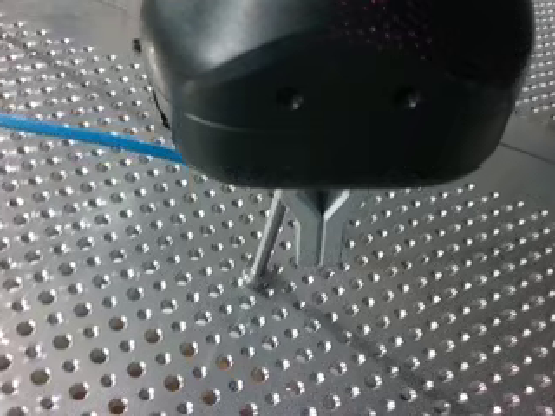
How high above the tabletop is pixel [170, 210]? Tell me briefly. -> Measured up from the tabletop, pixel [170, 210] is at 0.0 centimeters.
